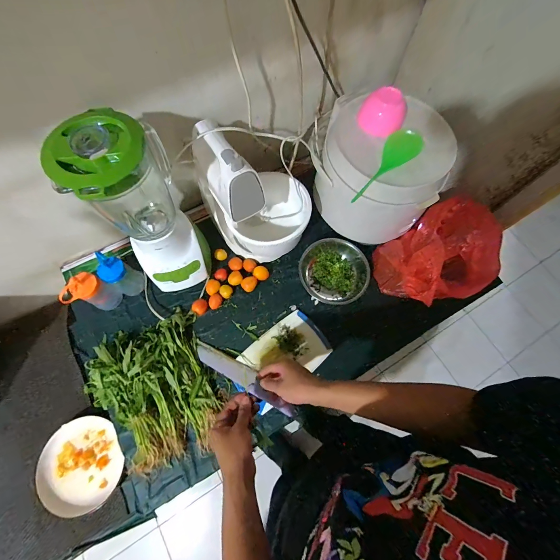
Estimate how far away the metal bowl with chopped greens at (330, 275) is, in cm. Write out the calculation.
Edge pixels: (298, 271), (370, 271)
True size parallel to the image plane ≈ 19.3 cm
Size in the image = 370 − 298 = 72 px
Focal length ≈ 270 px
Depth = focal length × true size ÷ size in the image = 270 × 19.3 ÷ 72 = 72.4 cm
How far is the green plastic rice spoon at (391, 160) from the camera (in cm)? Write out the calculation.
Edge pixels: (351, 200), (423, 147)
True size parallel to the image plane ≈ 18.4 cm
Size in the image = √((423 − 351)² + (200 − 147)²) = 89 px
Depth = focal length × true size ÷ size in the image = 270 × 18.4 ÷ 89 = 55.8 cm
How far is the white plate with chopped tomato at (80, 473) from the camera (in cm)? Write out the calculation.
Edge pixels: (79, 417), (79, 516)
True size parallel to the image plane ≈ 23.3 cm
Size in the image = 516 − 417 = 99 px
Depth = focal length × true size ÷ size in the image = 270 × 23.3 ÷ 99 = 63.5 cm
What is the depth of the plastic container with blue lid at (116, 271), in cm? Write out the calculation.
Edge pixels: (95, 254), (143, 285)
True size parallel to the image plane ≈ 14.3 cm
Size in the image = √((143 − 95)² + (285 − 254)²) = 57 px
Depth = focal length × true size ÷ size in the image = 270 × 14.3 ÷ 57 = 67.7 cm
